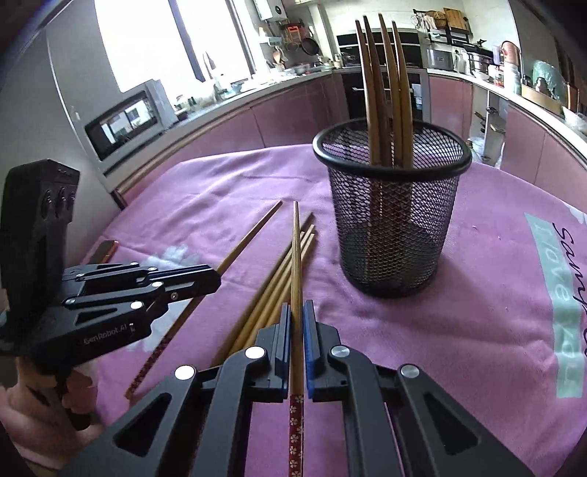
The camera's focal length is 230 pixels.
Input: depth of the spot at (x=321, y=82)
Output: 148.7 cm
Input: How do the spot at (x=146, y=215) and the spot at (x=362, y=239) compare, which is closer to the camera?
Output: the spot at (x=362, y=239)
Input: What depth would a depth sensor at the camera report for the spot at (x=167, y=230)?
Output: 27.2 cm
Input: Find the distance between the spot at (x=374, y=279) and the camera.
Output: 13.6 cm
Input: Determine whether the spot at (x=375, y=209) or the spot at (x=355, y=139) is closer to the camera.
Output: the spot at (x=375, y=209)
